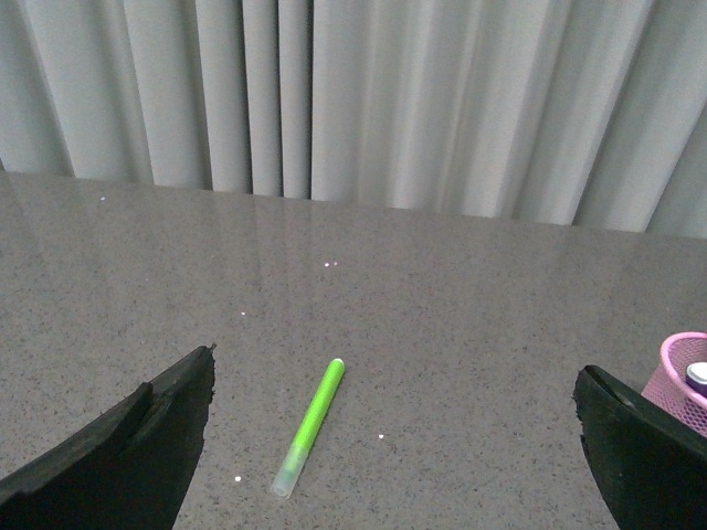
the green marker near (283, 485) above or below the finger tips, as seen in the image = below
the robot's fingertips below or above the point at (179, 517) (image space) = above
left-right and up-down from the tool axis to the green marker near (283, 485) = 5.8 cm to the left; 21.9 cm down
